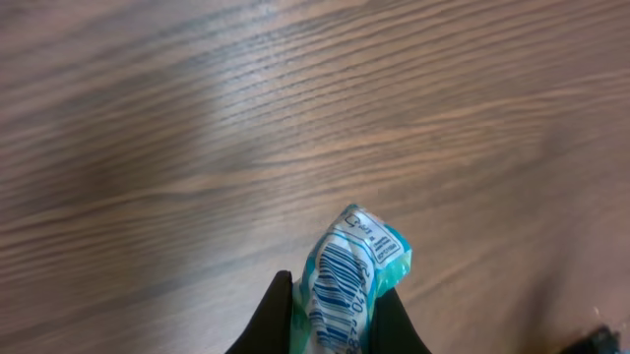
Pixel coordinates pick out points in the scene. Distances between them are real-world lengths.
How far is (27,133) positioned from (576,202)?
1.737 feet

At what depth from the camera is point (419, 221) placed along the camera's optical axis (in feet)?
1.011

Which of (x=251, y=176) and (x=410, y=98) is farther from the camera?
(x=410, y=98)

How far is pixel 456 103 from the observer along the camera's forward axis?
11.49 inches

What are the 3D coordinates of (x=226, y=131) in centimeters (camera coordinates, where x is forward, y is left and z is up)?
(22.9, 6.4, 3.4)

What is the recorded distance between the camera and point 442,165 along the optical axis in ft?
0.992

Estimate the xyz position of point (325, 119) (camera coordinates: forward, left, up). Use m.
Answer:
(0.253, -0.007, 0.046)

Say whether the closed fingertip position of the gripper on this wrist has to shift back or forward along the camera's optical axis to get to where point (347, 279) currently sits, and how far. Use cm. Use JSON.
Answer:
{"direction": "back", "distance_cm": 2.6}

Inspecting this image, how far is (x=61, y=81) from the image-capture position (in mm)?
191

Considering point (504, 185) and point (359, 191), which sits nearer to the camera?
point (359, 191)

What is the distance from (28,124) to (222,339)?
0.207 meters

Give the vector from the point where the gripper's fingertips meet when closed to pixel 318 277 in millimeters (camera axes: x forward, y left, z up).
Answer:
(-24, -2, 12)

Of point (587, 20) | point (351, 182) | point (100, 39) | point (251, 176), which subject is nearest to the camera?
point (100, 39)

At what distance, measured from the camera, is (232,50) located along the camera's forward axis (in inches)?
8.62

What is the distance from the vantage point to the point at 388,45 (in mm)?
257

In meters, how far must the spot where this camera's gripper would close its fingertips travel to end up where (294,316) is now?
0.032

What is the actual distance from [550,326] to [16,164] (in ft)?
1.919

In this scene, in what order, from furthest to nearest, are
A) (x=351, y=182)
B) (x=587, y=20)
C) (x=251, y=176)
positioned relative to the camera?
(x=587, y=20)
(x=351, y=182)
(x=251, y=176)

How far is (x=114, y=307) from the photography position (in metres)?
0.231

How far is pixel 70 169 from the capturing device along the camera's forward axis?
0.202 m

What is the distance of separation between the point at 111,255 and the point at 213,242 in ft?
0.224

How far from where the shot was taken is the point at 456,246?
332mm

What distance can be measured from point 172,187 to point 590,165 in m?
0.454

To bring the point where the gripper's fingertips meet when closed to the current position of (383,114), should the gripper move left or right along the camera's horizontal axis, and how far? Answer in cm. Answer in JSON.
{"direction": "right", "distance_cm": 5.8}

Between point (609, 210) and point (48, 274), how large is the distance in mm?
595

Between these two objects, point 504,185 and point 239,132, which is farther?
point 504,185

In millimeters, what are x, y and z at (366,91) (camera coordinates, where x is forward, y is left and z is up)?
(259, -41, 70)
